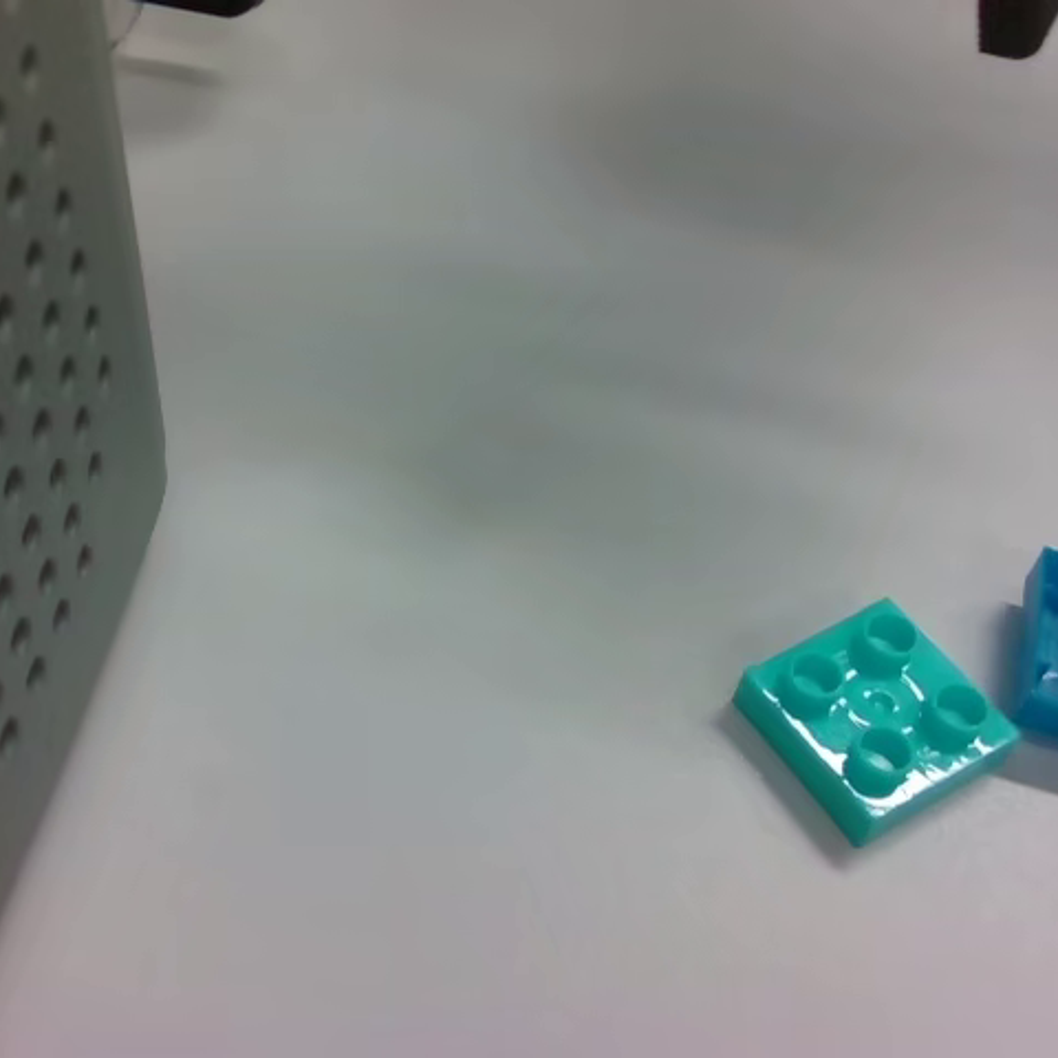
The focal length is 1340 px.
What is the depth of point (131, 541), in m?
0.227
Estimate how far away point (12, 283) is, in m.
0.162
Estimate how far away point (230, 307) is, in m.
0.290
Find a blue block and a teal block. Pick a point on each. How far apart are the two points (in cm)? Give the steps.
Blue block: at (1045, 660), depth ≈ 22.5 cm
Teal block: at (869, 715), depth ≈ 22.0 cm
Gap in the image plane ≈ 3.2 cm
Depth gap = 22.5 - 22.0 = 0.5 cm
Total distance = √(gap in the image plane² + depth gap²) = √(3.2² + 0.5²) = 3.2 cm
